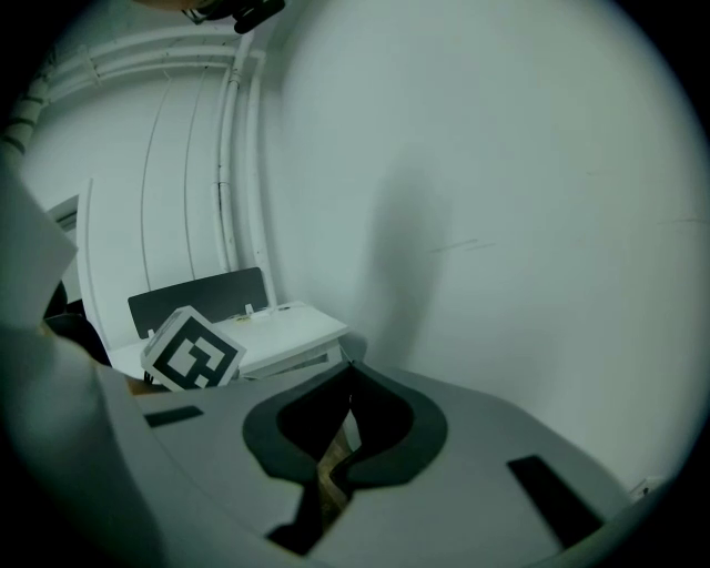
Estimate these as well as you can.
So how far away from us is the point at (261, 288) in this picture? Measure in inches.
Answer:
Depth: 35.0 inches.
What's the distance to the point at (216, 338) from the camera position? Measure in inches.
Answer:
It's about 4.6 inches away.
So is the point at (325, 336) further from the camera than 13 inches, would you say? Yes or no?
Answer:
Yes
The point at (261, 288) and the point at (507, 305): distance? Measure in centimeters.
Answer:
approx 103.9 centimeters
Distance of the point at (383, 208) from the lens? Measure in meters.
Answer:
About 0.457 meters from the camera.
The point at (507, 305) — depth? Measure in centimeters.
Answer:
Its depth is about 25.8 centimeters.
